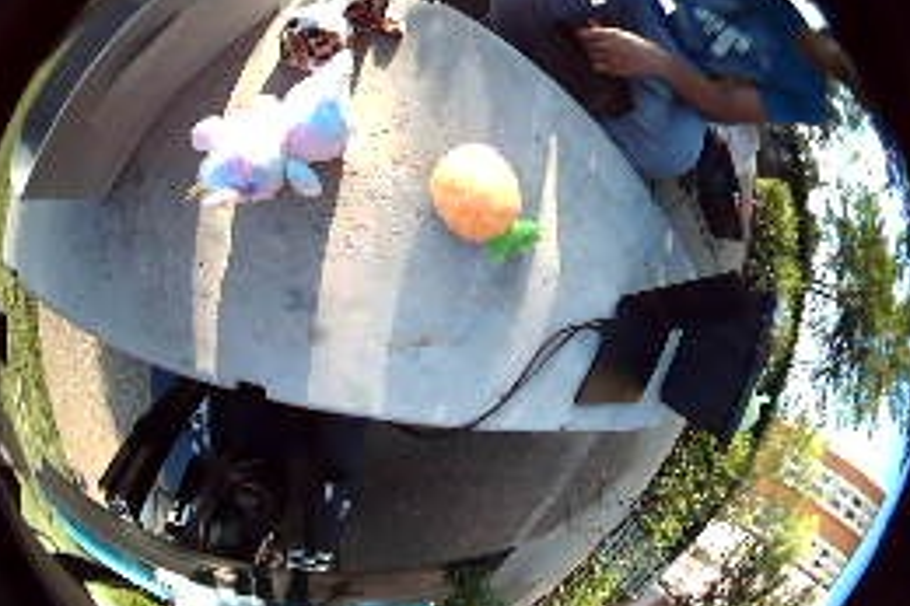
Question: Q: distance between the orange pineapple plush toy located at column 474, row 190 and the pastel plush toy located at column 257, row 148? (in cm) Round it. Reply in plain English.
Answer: I'd say 19 centimeters.

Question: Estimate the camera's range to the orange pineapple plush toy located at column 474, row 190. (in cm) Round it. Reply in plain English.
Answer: 23 centimeters.

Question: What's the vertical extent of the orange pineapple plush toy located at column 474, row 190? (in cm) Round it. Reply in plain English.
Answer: I'd say 9 centimeters.

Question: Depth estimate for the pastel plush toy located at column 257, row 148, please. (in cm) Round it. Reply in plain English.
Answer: Approximately 16 centimeters.

